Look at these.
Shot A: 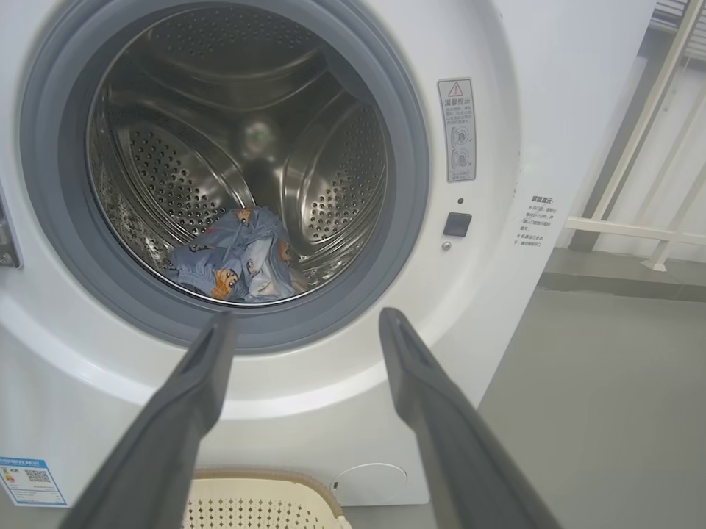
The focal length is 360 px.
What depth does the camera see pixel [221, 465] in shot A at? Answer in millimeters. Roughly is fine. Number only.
411
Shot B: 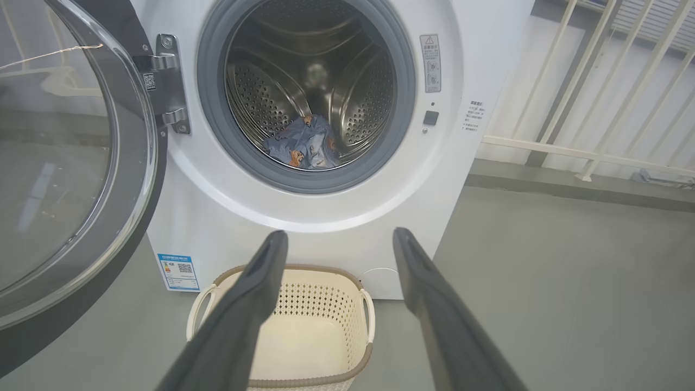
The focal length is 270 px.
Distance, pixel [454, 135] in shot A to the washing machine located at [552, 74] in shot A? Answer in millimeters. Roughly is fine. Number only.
76
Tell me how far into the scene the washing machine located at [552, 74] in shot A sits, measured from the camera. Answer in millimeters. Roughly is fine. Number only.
260
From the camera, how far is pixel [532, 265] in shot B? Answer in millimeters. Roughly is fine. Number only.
842
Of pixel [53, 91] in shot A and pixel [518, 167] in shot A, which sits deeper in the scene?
pixel [518, 167] in shot A
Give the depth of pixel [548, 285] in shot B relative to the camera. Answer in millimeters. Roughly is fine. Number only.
771
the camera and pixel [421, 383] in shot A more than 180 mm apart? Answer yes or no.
No.
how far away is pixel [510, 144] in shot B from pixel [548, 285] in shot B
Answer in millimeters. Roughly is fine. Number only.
852
